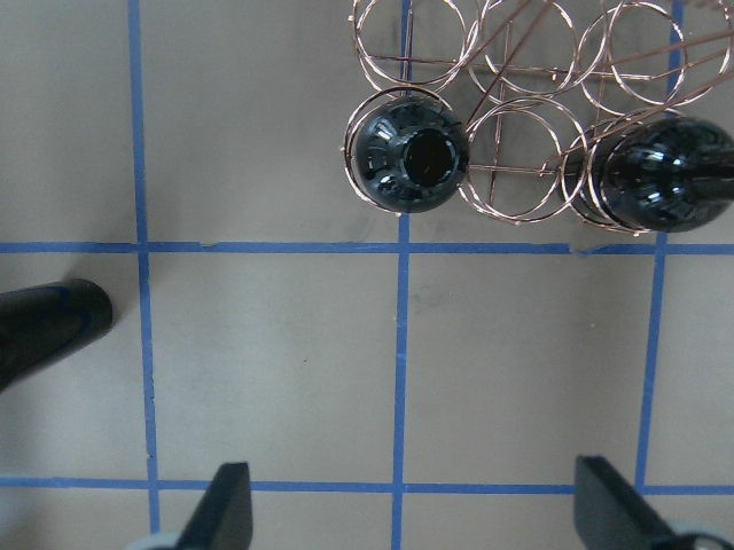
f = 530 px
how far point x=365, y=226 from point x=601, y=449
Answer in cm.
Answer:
roughly 31.4 centimetres
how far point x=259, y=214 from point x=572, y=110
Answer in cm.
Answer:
roughly 29.5 centimetres
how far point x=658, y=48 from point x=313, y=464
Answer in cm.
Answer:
roughly 49.5 centimetres
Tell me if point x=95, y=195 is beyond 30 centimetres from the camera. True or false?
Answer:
true
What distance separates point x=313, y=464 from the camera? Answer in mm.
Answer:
roughly 523 millimetres
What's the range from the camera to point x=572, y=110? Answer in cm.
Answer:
roughly 47.1 centimetres
